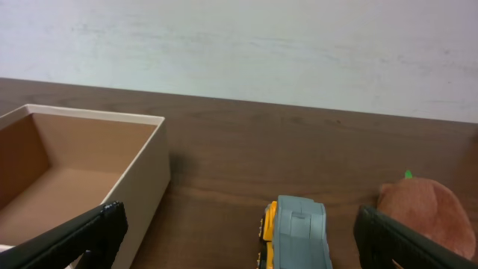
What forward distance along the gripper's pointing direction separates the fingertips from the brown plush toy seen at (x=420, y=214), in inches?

4.1 inches

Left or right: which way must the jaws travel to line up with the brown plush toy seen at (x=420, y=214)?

Right

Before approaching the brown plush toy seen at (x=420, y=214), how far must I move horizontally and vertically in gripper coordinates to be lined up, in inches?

6.8 inches to the right and 3.6 inches down

